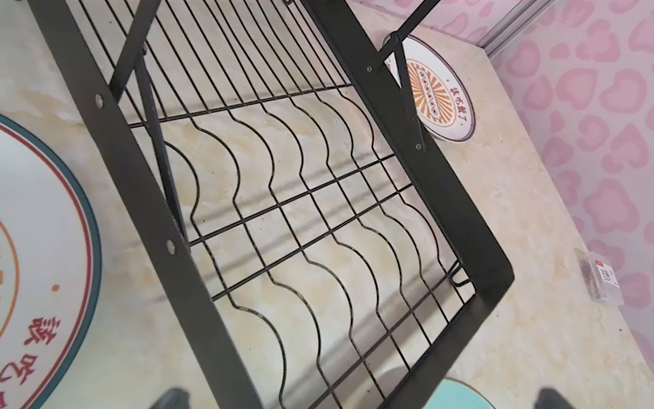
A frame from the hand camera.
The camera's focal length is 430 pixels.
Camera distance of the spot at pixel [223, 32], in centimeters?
40.6 centimeters.
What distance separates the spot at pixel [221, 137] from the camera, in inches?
14.2 inches.
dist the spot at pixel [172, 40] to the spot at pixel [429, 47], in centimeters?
40.7 centimeters.
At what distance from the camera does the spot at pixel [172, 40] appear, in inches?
14.7 inches.
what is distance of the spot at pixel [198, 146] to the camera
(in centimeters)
34.9 centimeters.
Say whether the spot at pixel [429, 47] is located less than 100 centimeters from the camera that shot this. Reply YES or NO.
YES.
